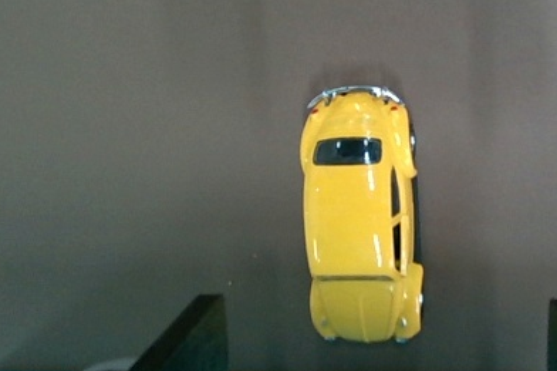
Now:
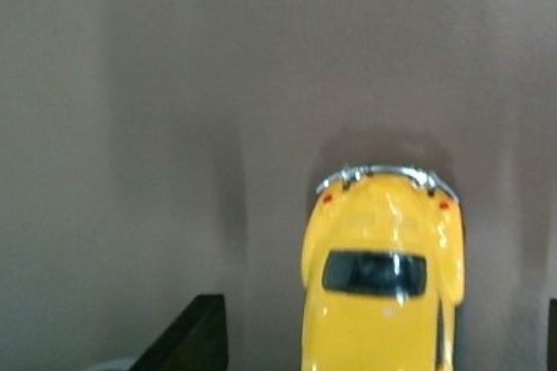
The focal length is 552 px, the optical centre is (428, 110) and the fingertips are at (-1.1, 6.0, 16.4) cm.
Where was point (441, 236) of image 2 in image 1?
[392, 127]
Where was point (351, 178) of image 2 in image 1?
[331, 97]
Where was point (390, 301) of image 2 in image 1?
[358, 167]
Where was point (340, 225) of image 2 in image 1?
[324, 126]
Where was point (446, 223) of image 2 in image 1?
[396, 119]
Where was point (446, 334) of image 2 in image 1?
[401, 193]
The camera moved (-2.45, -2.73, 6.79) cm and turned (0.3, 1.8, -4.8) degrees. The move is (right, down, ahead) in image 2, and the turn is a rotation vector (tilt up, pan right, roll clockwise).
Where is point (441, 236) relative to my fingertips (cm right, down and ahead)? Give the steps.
In image 1: (392, 127)
Lens distortion: small
With the camera's turn undone = (392, 127) rotated by (-0.3, -1.8, 4.8) degrees = (373, 126)
Disparity in y = 126 - 236 = -110 px
Pixels from centre = 126 - 110 = 16 px
Depth = (focal length * move down - pixels from centre * move ahead) / disparity = (552 * (-2.73) - 16 * 6.79) / (-110) = (-1506.96 - 108.64) / (-110) = -1615.6 / (-110) = 14.7 cm
Right of the camera = (x - centre x) * depth / focal length = (441 - 428) * 14.7 / 552 = 0.3 cm
Down from the camera = (y - centre y) * depth / focal length = (236 - 110) * 14.7 / 552 = 3.4 cm
Offset = (right, down, depth) - fingertips = (0.3, 3.4, 14.7) - (-1.1, 6.0, 16.4) = (1.4, -2.6, -1.7) cm
Between the fingers? no
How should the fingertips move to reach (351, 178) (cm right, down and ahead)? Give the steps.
In image 1: (331, 97)
Lens distortion: small
With the camera's turn undone = (331, 97) rotated by (-0.3, -1.8, 4.8) degrees = (314, 91)
Disparity in y = 91 - 178 = -87 px
Pixels from centre = 91 - 110 = -19 px
Depth = (focal length * move down - pixels from centre * move ahead) / disparity = (552 * (-2.73) - (-19) * 6.79) / (-87) = (-1506.96 - (-129.01)) / (-87) = -1377.95 / (-87) = 15.8 cm
Right of the camera = (x - centre x) * depth / focal length = (351 - 428) * 15.8 / 552 = -2.2 cm
Down from the camera = (y - centre y) * depth / focal length = (178 - 110) * 15.8 / 552 = 1.9 cm
Offset = (right, down, depth) - fingertips = (-2.2, 1.9, 15.8) - (-1.1, 6.0, 16.4) = (-1.1, -4.1, -0.6) cm
Between the fingers? no
